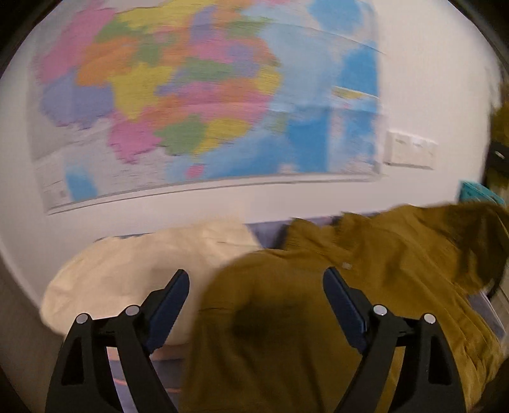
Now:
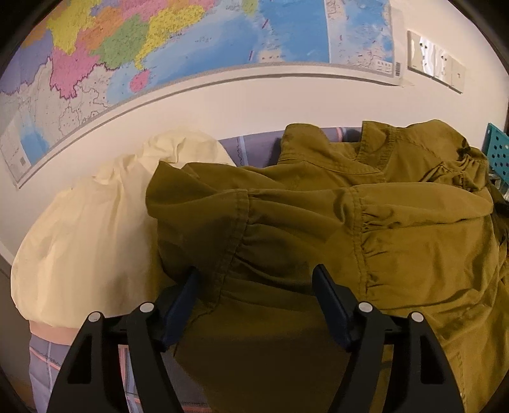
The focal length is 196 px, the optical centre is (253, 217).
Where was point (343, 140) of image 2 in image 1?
[330, 224]
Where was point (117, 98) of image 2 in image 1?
[174, 179]
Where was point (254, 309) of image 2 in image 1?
[281, 325]
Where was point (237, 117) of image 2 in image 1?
[261, 208]
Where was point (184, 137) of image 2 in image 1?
[227, 222]
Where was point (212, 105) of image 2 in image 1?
[245, 199]
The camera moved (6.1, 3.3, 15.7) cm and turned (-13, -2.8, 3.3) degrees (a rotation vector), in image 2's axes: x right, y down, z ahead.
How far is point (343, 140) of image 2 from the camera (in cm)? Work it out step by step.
Match in image 1: (330, 224)
Lens distortion: too large to triangulate
Depth by eye ≈ 30.5 cm
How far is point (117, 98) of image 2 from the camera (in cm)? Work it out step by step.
Match in image 1: (174, 179)
Lens distortion: too large to triangulate
Depth by eye ≈ 21.2 cm
